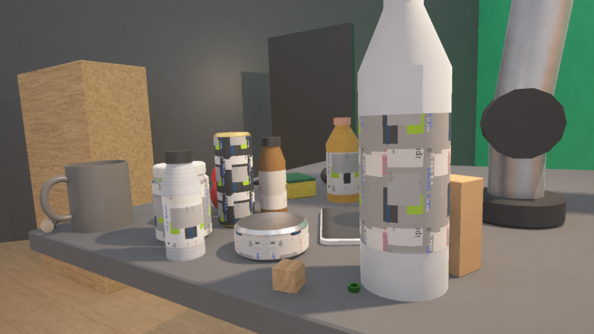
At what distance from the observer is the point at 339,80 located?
6.919 ft

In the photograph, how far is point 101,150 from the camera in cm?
196.7

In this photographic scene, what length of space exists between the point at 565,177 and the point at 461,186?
669 millimetres

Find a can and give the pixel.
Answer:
[234,177]

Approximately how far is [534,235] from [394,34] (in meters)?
0.323

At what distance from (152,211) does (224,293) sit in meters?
0.362

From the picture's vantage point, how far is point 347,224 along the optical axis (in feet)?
1.583

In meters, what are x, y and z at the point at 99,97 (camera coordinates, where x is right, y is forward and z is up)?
(-1.058, 1.947, 0.370)

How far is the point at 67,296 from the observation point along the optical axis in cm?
203.0

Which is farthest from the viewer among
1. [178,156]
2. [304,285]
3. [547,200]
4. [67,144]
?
[67,144]

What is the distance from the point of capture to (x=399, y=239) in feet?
0.948

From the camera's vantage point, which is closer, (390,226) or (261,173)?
(390,226)

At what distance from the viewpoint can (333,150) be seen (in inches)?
25.11

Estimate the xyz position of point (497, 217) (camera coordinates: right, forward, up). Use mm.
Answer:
(263, 477, -66)

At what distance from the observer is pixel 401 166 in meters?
0.281

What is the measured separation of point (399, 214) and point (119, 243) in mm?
361

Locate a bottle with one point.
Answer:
(343, 164)

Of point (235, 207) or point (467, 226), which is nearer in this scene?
point (467, 226)

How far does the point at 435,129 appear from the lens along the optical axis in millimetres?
278
